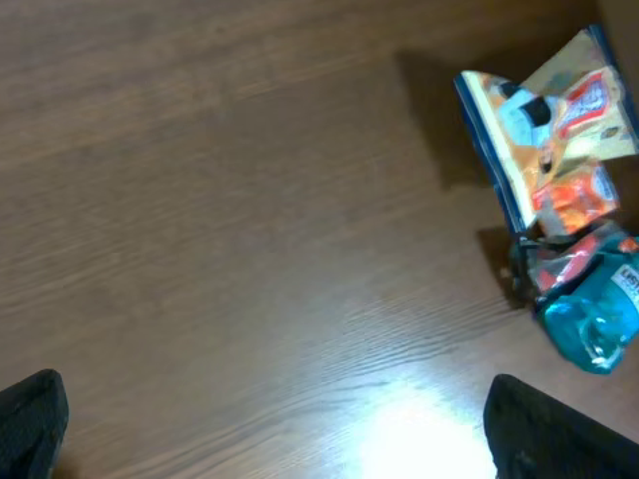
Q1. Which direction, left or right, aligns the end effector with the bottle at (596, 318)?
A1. Right.

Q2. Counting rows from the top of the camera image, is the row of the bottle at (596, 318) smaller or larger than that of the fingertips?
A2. Smaller.

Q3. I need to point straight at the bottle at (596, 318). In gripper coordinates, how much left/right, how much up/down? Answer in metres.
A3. Right: 0.290 m, down: 0.160 m.

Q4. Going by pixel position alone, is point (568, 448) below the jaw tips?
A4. Yes.

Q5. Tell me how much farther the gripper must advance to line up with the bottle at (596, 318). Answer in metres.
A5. About 0.256 m.

